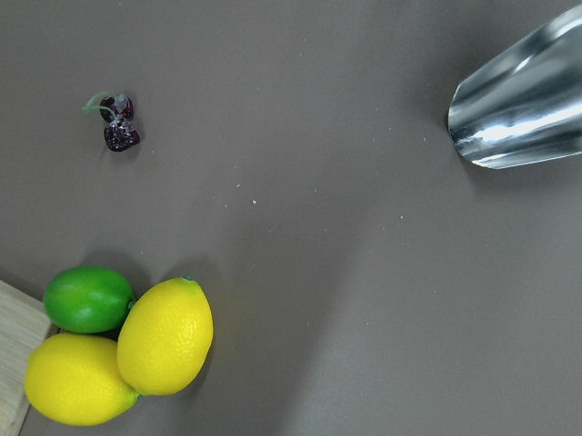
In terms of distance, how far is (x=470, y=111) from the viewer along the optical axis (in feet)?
1.013

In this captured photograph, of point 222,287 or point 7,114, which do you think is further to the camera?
point 7,114

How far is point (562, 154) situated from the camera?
293 mm

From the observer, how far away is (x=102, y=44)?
0.376 meters

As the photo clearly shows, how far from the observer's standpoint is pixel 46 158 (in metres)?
0.381

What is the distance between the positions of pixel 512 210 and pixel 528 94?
83mm

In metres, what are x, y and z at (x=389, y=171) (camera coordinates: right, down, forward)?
(0.076, -0.035, 0.327)

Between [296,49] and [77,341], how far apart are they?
289mm

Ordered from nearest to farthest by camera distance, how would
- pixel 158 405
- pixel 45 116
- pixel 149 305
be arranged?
pixel 149 305 < pixel 158 405 < pixel 45 116

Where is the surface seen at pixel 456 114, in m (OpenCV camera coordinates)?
(0.122, -0.076, 0.313)

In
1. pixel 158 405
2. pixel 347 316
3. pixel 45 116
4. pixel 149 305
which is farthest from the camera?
pixel 45 116

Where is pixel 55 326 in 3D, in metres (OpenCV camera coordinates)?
(-0.203, 0.094, 0.360)

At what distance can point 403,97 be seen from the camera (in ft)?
1.076

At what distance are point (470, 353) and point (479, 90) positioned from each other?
0.194m

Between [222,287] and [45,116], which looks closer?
[222,287]

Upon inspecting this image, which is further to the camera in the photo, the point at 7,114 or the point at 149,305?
the point at 7,114

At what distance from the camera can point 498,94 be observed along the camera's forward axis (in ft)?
0.987

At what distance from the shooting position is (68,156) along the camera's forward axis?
377mm

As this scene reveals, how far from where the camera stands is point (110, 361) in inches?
12.49

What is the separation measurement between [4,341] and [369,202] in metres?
0.333

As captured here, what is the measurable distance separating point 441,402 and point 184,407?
8.08 inches

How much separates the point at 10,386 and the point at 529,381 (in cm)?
41.8

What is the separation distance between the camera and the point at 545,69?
0.953 ft
